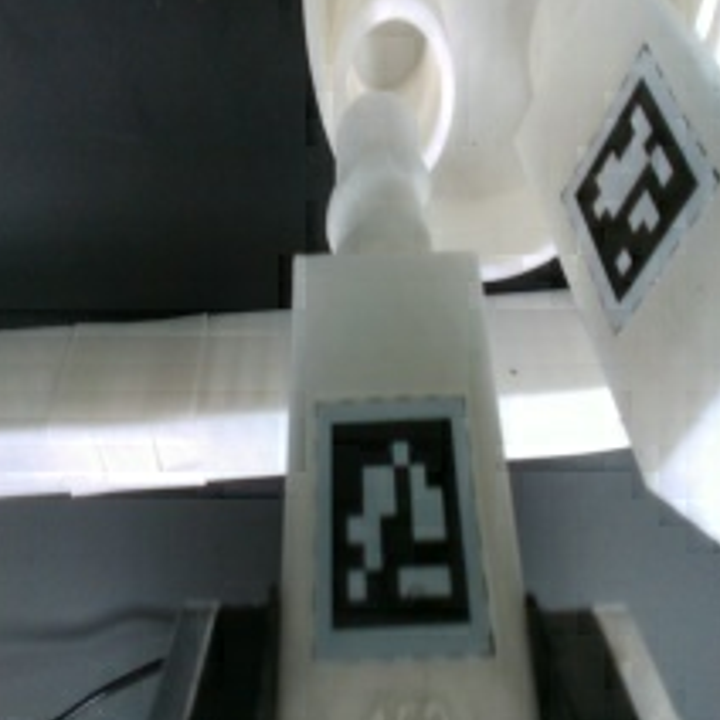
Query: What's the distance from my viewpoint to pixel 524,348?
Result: 0.198 metres
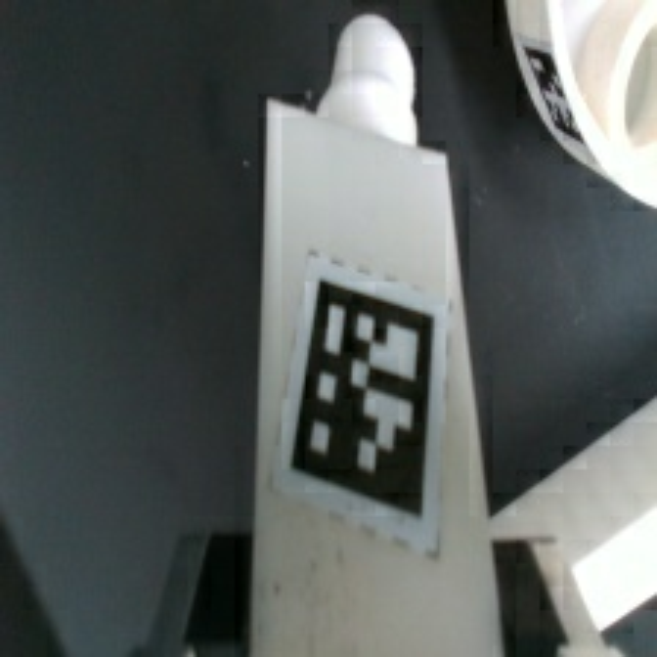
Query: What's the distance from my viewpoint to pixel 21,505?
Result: 0.186 metres
